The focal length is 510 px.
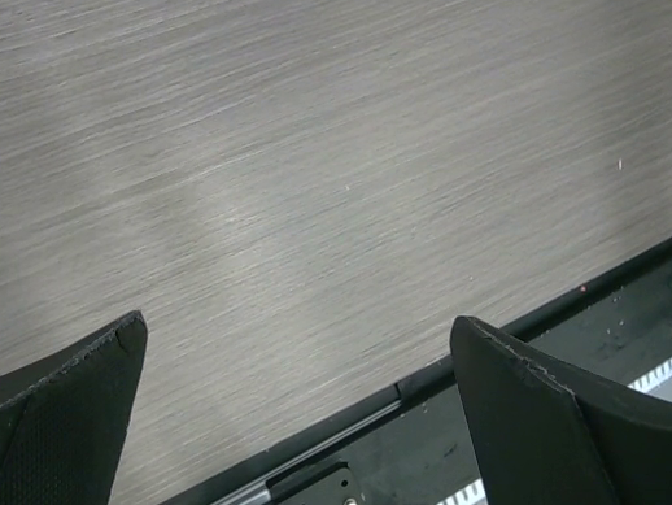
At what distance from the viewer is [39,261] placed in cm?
33.4

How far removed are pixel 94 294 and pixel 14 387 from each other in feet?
0.94

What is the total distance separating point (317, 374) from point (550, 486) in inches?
13.29

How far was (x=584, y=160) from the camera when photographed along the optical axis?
19.25 inches

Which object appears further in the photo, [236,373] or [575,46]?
[575,46]

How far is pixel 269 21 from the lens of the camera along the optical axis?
36.8 centimetres

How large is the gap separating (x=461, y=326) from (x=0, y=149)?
0.32m

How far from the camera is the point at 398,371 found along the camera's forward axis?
17.60 inches

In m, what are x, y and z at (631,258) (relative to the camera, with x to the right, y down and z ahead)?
(0.302, 0.007, 0.531)

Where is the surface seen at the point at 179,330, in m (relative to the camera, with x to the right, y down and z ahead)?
(-0.117, 0.058, 0.374)

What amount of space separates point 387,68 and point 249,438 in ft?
1.03

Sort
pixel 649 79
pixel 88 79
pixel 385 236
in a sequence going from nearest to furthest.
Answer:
pixel 88 79
pixel 385 236
pixel 649 79

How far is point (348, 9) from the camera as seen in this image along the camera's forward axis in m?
0.39

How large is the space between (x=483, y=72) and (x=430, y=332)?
8.99 inches

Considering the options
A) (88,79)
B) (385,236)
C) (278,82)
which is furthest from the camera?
(385,236)

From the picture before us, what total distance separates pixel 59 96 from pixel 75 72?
0.02m

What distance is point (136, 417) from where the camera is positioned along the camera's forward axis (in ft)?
1.22

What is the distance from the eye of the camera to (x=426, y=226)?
17.20 inches

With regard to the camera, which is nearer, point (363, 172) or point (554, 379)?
point (554, 379)

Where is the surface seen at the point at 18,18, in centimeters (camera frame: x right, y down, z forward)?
(-20.0, -14.7, 31.2)

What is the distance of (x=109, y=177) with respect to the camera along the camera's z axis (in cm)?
34.3

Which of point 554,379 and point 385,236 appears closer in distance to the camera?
point 554,379

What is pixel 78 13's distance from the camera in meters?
0.32
